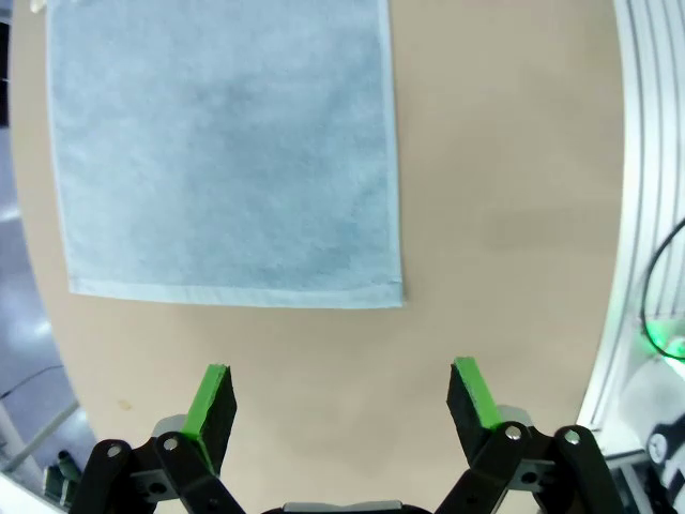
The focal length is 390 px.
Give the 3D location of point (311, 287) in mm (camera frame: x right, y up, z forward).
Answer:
(-23, -18, 301)

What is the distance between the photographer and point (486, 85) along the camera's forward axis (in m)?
0.231

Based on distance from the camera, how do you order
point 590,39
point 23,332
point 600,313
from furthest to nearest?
point 23,332, point 600,313, point 590,39

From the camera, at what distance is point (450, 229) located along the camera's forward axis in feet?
0.879

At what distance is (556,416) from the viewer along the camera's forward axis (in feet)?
0.993

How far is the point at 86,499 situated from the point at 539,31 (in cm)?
32.7

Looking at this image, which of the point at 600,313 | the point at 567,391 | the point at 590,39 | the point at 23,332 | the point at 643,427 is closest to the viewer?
the point at 590,39

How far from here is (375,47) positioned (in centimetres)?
23.5

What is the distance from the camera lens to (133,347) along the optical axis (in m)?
0.362

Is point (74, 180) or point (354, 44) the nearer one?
point (354, 44)

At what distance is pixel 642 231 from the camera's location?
1.182 feet

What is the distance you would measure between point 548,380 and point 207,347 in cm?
30.8

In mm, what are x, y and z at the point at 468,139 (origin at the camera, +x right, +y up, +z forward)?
(86, 84, 245)

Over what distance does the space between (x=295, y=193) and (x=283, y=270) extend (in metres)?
0.062

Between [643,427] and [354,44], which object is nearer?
[354,44]

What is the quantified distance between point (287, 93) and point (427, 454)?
33.9cm

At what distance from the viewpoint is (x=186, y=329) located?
33.9cm

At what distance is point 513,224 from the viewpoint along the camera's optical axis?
25.8cm

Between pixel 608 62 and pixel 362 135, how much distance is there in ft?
0.635

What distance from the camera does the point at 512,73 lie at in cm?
22.4

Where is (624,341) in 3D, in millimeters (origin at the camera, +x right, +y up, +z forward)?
(369, -101, 405)

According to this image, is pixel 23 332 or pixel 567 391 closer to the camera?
pixel 567 391

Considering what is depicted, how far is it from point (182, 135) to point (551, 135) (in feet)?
0.904
